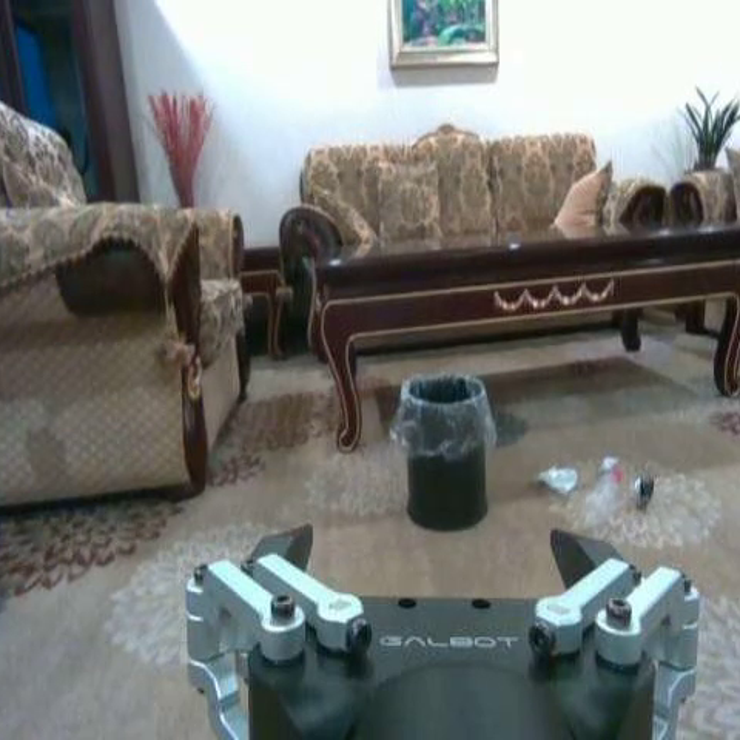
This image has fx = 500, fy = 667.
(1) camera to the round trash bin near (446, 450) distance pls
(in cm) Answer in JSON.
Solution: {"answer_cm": 122.7}
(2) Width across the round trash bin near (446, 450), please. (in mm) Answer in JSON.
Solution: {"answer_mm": 206}
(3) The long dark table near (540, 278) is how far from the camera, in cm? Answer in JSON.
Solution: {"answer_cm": 174.6}
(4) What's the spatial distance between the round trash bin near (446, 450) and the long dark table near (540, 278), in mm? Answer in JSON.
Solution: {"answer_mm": 747}
